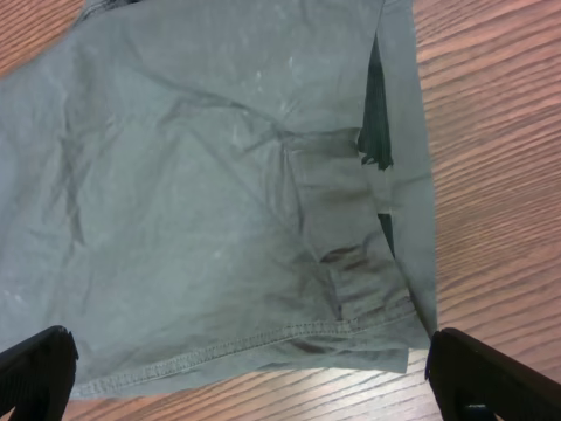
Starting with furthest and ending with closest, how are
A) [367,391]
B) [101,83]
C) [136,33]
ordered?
[367,391], [101,83], [136,33]

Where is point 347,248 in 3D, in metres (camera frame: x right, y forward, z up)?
(0.047, 0.275, -0.027)

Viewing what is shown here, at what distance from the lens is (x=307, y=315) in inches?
11.13

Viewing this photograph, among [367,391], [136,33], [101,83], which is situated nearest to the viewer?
[136,33]

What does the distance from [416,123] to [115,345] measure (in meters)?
0.29

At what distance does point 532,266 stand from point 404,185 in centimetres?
10.5

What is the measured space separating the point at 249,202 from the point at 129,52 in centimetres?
14.0

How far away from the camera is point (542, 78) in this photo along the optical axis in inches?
10.16

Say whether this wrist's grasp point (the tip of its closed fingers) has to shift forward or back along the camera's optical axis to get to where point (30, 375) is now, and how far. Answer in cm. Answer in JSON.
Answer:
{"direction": "back", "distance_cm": 2.2}

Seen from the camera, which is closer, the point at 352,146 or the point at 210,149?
the point at 352,146

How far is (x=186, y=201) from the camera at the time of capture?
29.7cm

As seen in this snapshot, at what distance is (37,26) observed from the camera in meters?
0.29

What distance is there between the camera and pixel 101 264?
30.5 centimetres

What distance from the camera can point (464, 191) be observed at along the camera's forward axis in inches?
10.80

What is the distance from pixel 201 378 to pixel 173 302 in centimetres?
6.4

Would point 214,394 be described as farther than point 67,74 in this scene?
Yes

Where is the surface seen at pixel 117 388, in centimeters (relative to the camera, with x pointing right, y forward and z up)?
(-13.3, 29.9, -14.6)

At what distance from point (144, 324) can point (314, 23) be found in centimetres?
26.3

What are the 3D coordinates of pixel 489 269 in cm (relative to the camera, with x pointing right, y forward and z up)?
(14.8, 28.1, -4.2)

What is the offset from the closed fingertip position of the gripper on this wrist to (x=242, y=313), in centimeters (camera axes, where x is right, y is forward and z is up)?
(-2.3, 20.4, -4.7)

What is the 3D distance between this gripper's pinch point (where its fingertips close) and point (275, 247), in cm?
19.7

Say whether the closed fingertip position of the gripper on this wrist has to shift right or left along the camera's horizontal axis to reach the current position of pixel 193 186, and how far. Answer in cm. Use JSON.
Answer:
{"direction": "left", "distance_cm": 6.1}

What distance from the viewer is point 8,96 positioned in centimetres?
28.9

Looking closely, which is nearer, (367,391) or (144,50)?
(144,50)

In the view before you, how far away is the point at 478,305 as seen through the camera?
0.940 feet

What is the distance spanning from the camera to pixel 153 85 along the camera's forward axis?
279 mm

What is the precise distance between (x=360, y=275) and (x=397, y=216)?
0.05 meters
